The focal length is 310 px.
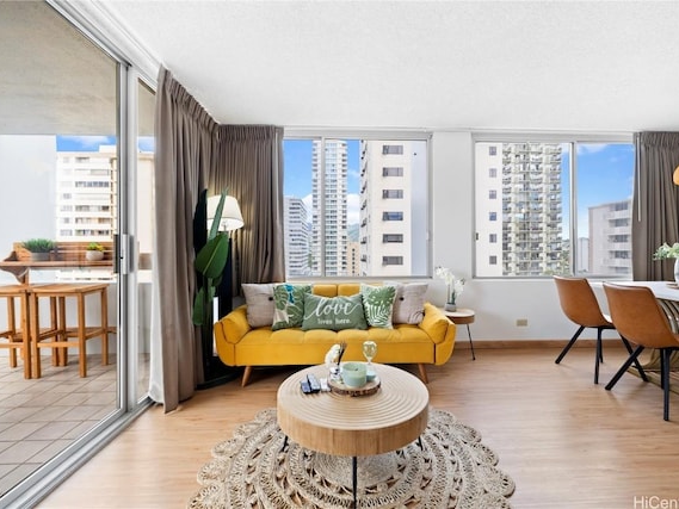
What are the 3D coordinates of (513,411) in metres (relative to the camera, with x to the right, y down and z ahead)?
(1.27, 1.15, 2.25)

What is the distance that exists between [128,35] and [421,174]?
2.94 m

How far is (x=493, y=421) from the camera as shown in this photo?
2133 mm

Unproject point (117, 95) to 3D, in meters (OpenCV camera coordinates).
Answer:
(-1.54, -1.10, 2.24)

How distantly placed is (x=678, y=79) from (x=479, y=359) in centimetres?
299

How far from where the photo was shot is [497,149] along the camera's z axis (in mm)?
3809

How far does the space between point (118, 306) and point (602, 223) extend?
5092mm

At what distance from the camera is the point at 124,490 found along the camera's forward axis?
1.61 m

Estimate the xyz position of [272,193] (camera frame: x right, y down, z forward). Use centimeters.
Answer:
(-74, -68, 354)

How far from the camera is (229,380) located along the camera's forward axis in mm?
2889

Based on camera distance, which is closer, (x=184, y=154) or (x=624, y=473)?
(x=624, y=473)

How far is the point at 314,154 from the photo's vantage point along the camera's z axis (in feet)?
12.4

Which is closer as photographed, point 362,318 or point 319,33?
point 319,33

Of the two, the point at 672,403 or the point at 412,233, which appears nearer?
the point at 672,403

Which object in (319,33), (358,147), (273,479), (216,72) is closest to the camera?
(273,479)

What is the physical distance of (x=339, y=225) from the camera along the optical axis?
3.79m

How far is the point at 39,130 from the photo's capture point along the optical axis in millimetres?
1884

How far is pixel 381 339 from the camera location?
2696mm

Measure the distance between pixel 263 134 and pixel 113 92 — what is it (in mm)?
1507

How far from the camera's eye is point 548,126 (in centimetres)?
353

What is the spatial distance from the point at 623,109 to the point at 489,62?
1879 mm

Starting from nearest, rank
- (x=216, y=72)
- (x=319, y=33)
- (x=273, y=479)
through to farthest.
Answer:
(x=273, y=479) < (x=319, y=33) < (x=216, y=72)

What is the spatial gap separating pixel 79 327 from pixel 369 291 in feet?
7.44
